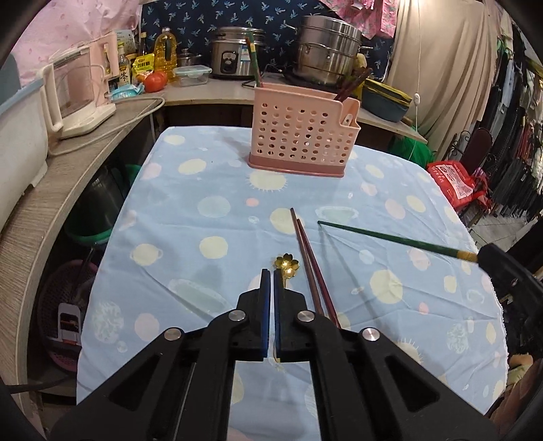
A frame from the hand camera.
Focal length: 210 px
Point to a gold flower spoon, then give the depth in millimetres. Write "skip" for anything that's not in the picture. Answer: [287, 265], 238mm
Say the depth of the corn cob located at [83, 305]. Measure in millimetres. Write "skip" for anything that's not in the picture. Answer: skip
Is the steel steamer pot located at [326, 51] nearer than 300mm to the camera or not? True or false? Write "skip" for anything that's not in the picture. Answer: false
Looking at this photo, what's the depth of the blue cloth located at [190, 210] in millimetres? Write "skip" for anything that's not in the picture. Answer: about 282mm
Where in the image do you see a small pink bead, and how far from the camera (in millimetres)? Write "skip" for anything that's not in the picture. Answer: skip
